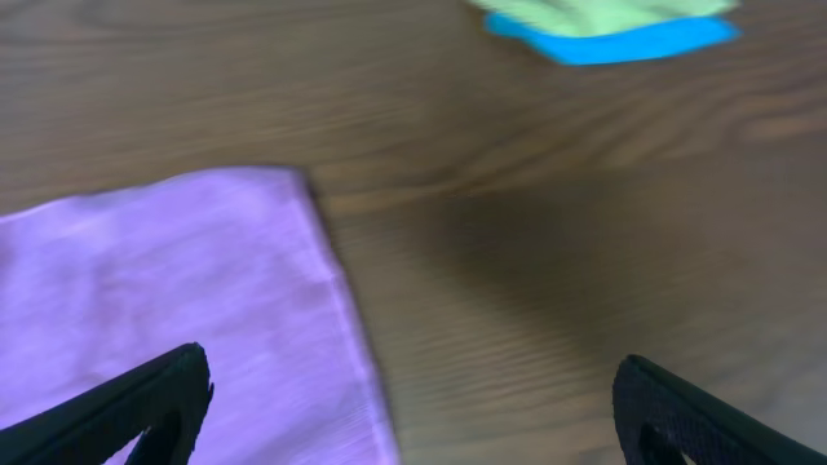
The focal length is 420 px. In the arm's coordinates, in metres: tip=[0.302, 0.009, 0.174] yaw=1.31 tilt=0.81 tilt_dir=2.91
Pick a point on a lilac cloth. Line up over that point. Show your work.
Lilac cloth: at (168, 264)
Where the gripper would land: (419, 393)
Offset right in the image ≈ -0.176 m
Offset up in the image ≈ 0.082 m
Image right, in the arm's axes = (cos(yaw), sin(yaw)) = (cos(1.31), sin(1.31)) = (0.258, 0.966)
Image up, in the arm's axes = (-sin(yaw), cos(yaw)) = (-0.966, 0.258)
Move = offset right × image right + offset up × image up = -0.176 × (0.258, 0.966) + 0.082 × (-0.966, 0.258) = (-0.125, -0.149) m
Goal = tip + move = (0.302, 0.009) + (-0.125, -0.149) = (0.177, -0.140) m
Length of the move = √((-0.125)² + (-0.149)²) = 0.194 m
Lined up to begin with (within 0.02 m)? 0.194 ≥ 0.02, so no
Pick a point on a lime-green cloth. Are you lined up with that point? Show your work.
Lime-green cloth: at (615, 18)
Where the gripper would land: (419, 393)
Offset right in the image ≈ 0.156 m
Offset up in the image ≈ 0.278 m
Image right, in the arm's axes = (cos(yaw), sin(yaw)) = (cos(1.31), sin(1.31)) = (0.258, 0.966)
Image up, in the arm's axes = (-sin(yaw), cos(yaw)) = (-0.966, 0.258)
Move = offset right × image right + offset up × image up = 0.156 × (0.258, 0.966) + 0.278 × (-0.966, 0.258) = (-0.228, 0.222) m
Goal = tip + move = (0.302, 0.009) + (-0.228, 0.222) = (0.074, 0.231) m
Length of the move = √((-0.228)² + 0.222²) = 0.318 m
Lined up (within 0.02 m)? 0.318 ≥ 0.02, so no
